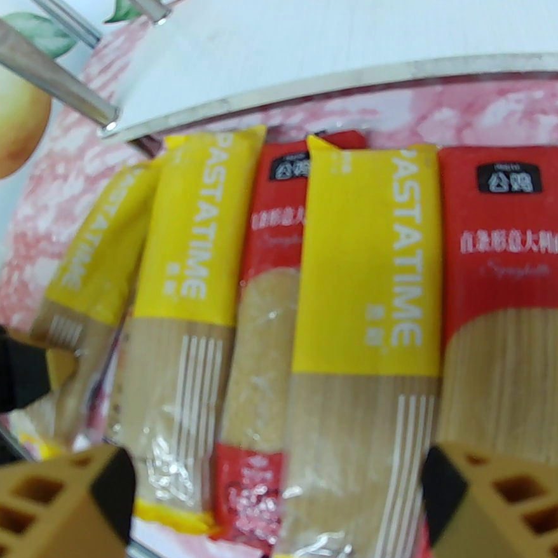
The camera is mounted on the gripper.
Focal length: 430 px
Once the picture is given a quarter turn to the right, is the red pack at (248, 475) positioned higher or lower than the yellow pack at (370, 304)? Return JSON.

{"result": "higher"}

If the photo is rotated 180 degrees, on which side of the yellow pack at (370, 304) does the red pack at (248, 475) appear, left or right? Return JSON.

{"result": "right"}

